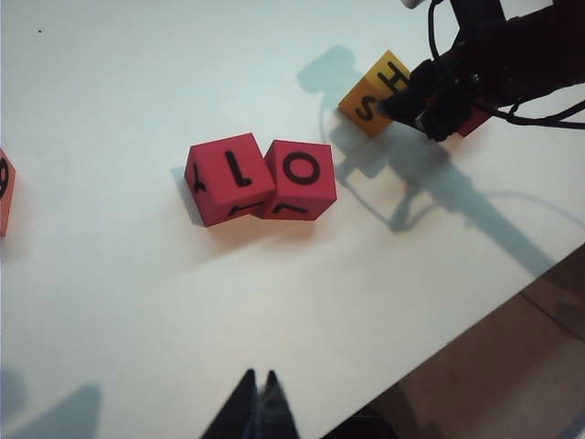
What lateral offset do the fingertips have to make up to be aligned with the yellow block at (375, 91) (inches)? Answer in JSON. Use signs: + is right.
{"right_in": 3}
How far must I push the gripper forward so the fingertips line up with the yellow block at (375, 91) (inches)? Answer in JSON.
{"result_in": 13}
